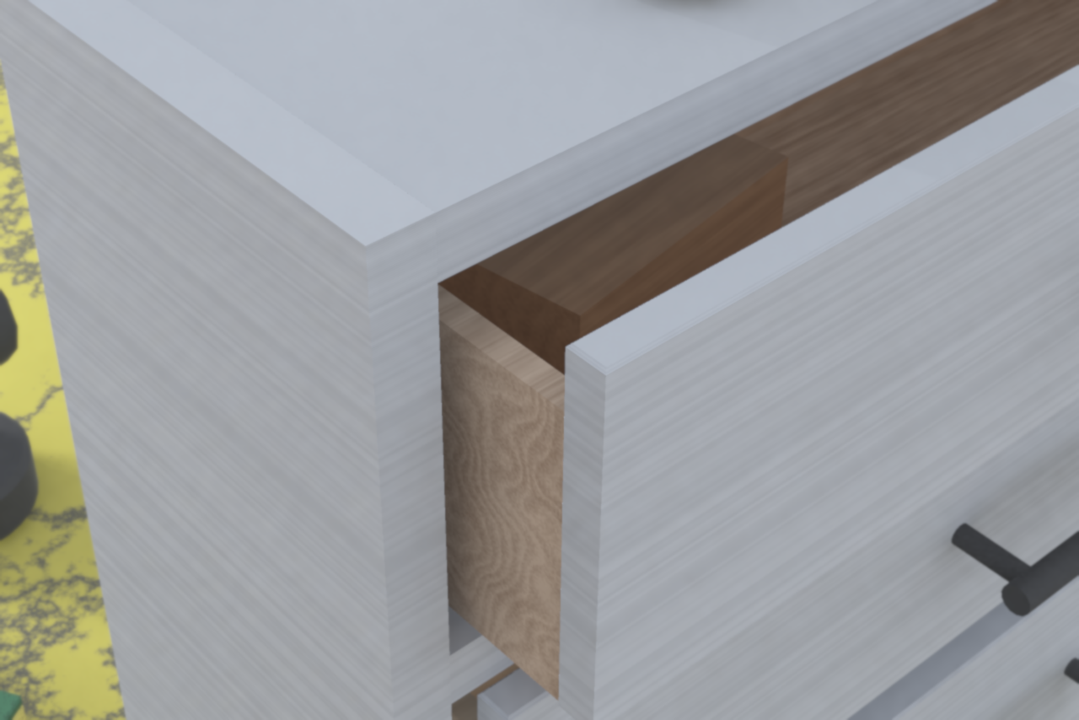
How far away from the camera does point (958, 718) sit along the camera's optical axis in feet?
2.294

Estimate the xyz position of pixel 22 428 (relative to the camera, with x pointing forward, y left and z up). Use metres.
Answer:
(1.119, 0.295, -0.039)

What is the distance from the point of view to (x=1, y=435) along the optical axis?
111.0cm

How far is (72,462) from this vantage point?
1144mm

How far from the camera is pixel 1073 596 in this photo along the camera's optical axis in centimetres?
71.7

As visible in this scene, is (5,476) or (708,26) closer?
(708,26)

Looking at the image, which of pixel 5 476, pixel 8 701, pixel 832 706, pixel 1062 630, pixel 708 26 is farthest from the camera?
pixel 5 476

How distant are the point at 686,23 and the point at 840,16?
37mm

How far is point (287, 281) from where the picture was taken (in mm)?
419

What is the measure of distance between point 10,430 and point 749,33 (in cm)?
75.6

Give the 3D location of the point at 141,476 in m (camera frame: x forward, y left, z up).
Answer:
(0.539, 0.110, -0.032)

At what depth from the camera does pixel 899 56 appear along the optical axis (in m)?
0.695

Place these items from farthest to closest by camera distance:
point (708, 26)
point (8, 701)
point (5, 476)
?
point (5, 476)
point (8, 701)
point (708, 26)

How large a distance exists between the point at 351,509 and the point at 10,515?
0.693 metres

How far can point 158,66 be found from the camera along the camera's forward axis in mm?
439

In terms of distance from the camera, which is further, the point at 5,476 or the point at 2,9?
the point at 5,476

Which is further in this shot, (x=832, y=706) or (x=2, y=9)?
(x=832, y=706)

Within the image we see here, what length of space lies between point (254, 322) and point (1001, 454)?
27.3 cm

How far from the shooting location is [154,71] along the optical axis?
17.20 inches

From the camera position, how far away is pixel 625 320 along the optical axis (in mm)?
401

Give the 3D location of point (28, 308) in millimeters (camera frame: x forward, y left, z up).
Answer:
(1258, 328, 33)

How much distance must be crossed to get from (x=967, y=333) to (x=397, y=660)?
16.2 cm

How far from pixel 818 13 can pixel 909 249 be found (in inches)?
2.40
